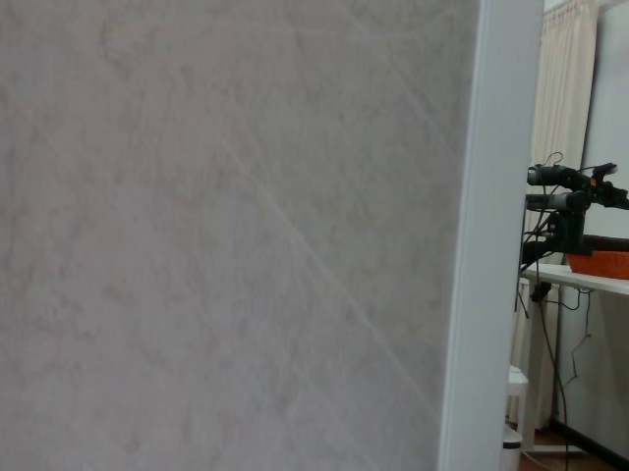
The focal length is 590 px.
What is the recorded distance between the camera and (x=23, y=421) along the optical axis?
0.472m

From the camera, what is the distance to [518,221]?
0.532 metres

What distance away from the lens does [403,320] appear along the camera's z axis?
0.526m

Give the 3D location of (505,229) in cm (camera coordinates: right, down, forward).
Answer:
(16.4, -0.7, 53.0)

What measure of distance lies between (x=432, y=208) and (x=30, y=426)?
37.4 cm

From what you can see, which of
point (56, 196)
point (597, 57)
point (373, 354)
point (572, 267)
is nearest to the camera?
point (56, 196)

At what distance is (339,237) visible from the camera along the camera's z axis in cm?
50.6

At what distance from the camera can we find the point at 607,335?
7.929 feet

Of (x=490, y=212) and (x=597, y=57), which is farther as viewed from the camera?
(x=597, y=57)

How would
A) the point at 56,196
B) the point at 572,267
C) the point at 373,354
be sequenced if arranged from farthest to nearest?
the point at 572,267 > the point at 373,354 > the point at 56,196

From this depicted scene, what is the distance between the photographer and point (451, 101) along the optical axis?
1.700 feet

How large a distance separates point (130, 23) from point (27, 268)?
203mm

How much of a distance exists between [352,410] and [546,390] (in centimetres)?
238.0

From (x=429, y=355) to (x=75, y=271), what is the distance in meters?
0.307

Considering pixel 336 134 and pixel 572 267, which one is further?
pixel 572 267

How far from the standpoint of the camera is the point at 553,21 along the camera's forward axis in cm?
281.9

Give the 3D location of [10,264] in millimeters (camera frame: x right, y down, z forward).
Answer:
(-236, 21, 456)

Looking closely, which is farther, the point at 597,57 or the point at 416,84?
the point at 597,57

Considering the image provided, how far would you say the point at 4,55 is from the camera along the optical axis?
0.439 m

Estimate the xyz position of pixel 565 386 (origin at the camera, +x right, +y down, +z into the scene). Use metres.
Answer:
(1.063, 0.651, 2.613)

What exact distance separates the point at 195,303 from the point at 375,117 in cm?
21.7

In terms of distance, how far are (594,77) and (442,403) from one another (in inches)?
101.66

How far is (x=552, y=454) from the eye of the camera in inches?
94.68
